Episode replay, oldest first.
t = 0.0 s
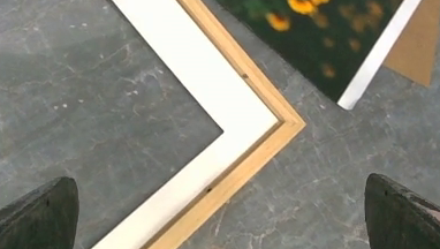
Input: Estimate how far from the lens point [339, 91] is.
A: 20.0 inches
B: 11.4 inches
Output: A: 20.0 inches
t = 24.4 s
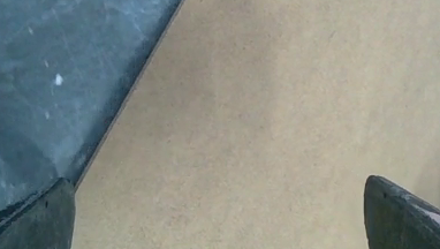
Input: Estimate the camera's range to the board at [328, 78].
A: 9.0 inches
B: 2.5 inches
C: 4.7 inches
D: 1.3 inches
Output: A: 9.0 inches
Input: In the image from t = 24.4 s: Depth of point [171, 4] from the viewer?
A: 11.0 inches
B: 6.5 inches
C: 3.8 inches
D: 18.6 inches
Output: B: 6.5 inches
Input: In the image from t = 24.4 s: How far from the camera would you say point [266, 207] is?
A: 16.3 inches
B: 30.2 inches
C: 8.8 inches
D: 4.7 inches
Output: C: 8.8 inches
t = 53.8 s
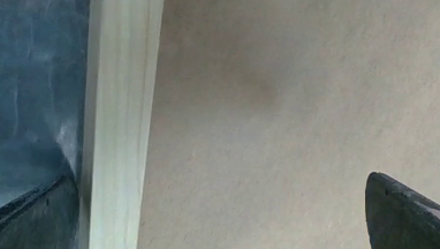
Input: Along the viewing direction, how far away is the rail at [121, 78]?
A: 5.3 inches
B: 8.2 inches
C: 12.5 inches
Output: A: 5.3 inches
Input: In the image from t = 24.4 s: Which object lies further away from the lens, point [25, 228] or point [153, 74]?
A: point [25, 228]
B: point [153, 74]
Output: B: point [153, 74]
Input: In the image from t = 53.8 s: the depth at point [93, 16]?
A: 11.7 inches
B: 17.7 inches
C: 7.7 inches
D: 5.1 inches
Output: D: 5.1 inches
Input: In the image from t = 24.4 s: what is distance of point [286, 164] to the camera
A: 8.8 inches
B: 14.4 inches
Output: A: 8.8 inches
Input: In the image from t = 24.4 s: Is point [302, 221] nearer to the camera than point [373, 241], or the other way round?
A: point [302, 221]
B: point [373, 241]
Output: B: point [373, 241]
